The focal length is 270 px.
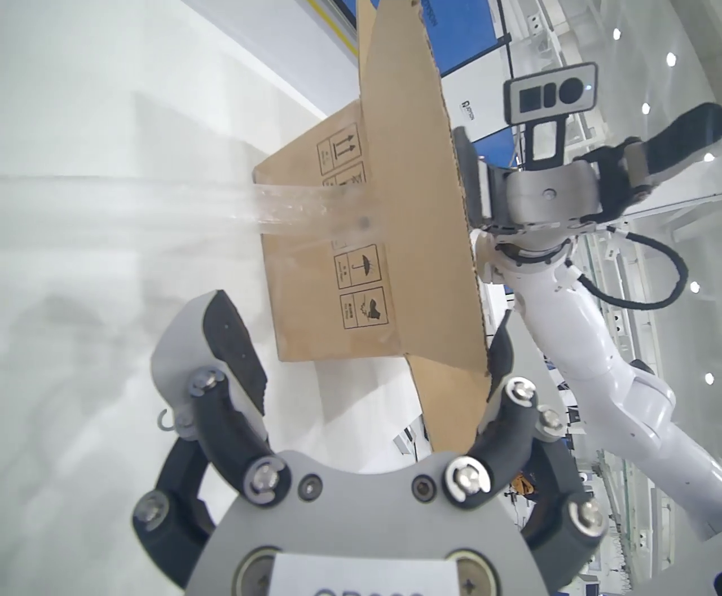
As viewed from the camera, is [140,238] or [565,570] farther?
[140,238]

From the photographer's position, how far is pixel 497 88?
279.6 centimetres

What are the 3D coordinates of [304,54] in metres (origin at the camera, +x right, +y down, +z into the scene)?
(-0.387, -1.467, 1.552)

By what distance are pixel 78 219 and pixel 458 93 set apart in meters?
3.604

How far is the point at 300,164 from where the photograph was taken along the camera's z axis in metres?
0.279

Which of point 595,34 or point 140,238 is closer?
point 140,238

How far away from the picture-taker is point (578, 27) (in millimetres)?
4374

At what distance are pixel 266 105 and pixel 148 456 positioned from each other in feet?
1.373

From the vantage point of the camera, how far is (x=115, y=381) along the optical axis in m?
0.190

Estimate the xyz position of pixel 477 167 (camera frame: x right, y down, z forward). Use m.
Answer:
(0.066, -0.079, 0.163)

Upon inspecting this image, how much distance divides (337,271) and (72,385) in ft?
0.693

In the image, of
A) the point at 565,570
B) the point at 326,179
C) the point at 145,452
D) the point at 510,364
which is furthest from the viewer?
the point at 326,179

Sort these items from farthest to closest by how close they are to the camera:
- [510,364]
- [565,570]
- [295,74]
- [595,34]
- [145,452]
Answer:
1. [595,34]
2. [295,74]
3. [145,452]
4. [510,364]
5. [565,570]

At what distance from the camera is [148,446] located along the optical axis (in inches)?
7.83

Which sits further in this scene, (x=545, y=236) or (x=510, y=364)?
(x=545, y=236)

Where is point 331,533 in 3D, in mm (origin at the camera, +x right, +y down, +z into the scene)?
(-8, 49, 53)

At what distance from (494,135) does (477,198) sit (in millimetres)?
4365

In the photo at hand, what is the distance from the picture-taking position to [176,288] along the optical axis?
23.5 centimetres

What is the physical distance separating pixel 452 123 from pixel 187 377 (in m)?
4.033

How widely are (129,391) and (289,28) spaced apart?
207.5 centimetres

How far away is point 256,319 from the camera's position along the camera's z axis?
29.7cm

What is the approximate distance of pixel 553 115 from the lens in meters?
0.200

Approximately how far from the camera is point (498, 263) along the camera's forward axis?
287 mm
